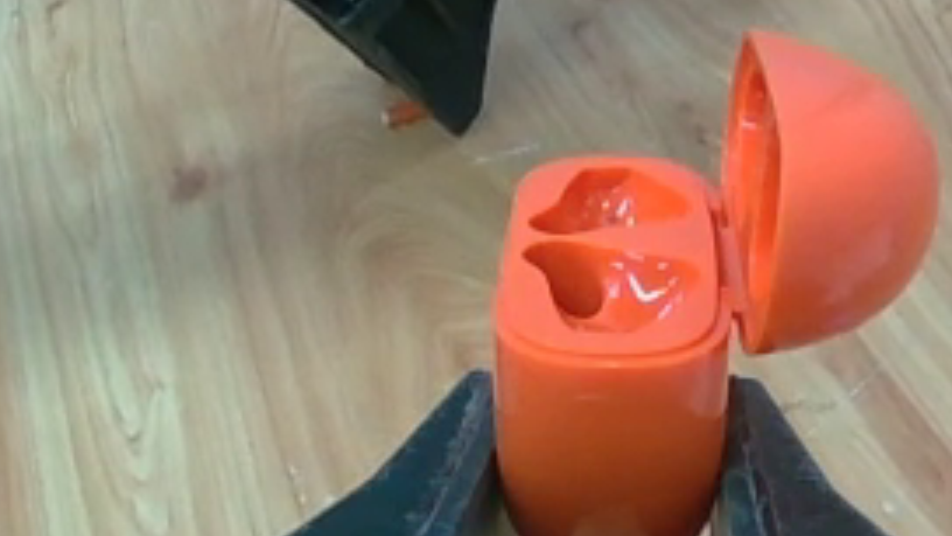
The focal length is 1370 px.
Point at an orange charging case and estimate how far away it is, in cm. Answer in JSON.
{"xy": [635, 260], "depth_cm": 12.2}
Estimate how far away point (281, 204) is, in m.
0.432
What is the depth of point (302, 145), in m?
0.451
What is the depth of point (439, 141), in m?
0.446
